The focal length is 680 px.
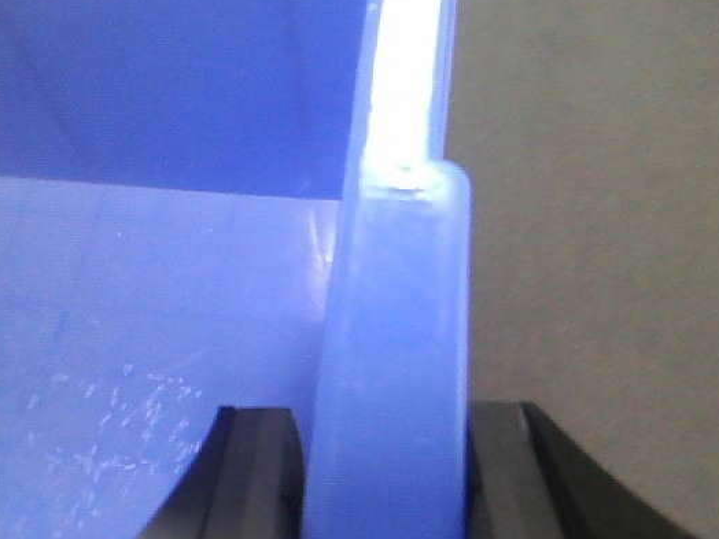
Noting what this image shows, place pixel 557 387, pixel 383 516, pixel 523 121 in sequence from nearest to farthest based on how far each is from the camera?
pixel 383 516
pixel 557 387
pixel 523 121

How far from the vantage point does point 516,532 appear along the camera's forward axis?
8.6 cm

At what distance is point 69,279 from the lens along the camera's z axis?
30.5cm

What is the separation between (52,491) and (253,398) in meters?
0.082

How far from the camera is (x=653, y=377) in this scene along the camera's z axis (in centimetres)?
46.1

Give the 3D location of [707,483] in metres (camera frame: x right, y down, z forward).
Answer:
(0.214, 0.132, 0.420)

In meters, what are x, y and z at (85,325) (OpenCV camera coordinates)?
(-0.117, 0.024, 0.293)

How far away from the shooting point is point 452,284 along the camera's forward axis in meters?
0.112

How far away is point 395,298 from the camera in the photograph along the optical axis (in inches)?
4.36

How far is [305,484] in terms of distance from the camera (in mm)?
103

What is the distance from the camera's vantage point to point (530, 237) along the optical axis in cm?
52.4

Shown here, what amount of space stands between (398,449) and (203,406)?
18.9 cm

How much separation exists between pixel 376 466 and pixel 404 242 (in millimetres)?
37

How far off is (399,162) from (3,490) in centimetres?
23.0

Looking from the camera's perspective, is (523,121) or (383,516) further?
(523,121)

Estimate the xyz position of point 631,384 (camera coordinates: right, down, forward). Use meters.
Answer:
(0.183, 0.078, 0.458)

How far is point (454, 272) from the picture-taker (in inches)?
4.43

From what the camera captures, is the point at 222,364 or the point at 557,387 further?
the point at 557,387

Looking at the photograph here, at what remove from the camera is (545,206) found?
543 mm

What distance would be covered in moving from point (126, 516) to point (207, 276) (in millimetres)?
102

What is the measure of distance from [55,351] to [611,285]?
1.243 feet

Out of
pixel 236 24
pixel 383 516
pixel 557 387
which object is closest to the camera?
pixel 383 516
